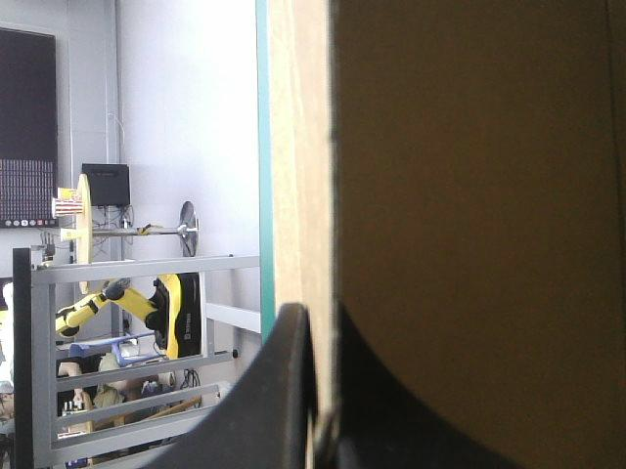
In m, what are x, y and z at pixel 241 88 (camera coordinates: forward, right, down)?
(2.484, -0.348, -0.628)

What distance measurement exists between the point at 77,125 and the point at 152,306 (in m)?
2.318

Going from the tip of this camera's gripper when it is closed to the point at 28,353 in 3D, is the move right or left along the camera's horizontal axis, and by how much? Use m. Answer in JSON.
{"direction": "left", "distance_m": 0.646}

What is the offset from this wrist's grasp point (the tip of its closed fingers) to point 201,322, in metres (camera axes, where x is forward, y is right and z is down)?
(2.442, -0.572, 0.564)

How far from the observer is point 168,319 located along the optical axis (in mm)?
2506

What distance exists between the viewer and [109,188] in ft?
12.294

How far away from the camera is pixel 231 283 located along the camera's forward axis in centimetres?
248.4

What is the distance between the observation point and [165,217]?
341.2 cm

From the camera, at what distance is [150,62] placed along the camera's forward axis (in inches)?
145.64

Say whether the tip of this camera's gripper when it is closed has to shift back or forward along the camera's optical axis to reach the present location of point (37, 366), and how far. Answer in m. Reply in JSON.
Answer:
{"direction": "forward", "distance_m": 1.069}

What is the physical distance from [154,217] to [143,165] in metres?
0.481

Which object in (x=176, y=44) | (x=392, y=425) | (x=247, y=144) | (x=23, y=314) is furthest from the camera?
(x=176, y=44)

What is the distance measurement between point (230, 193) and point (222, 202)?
107 millimetres

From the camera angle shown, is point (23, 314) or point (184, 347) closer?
point (23, 314)

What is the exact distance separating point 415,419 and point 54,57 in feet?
15.739

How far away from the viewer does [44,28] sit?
4.098 metres

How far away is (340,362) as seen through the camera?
86 millimetres

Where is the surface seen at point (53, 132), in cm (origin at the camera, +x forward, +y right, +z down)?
(411.0, -215.1, -65.9)

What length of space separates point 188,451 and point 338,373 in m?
0.029

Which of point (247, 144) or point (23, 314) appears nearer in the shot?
point (23, 314)

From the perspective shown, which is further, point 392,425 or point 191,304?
point 191,304

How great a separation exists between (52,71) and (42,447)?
374.4 cm

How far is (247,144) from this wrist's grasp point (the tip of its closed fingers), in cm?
235.1

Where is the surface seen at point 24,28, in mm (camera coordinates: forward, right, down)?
(4029, -2341, -1502)

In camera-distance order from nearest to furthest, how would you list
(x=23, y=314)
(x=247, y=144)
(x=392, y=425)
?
1. (x=392, y=425)
2. (x=23, y=314)
3. (x=247, y=144)

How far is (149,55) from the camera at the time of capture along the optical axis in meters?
3.698

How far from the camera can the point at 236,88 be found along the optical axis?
8.287 feet
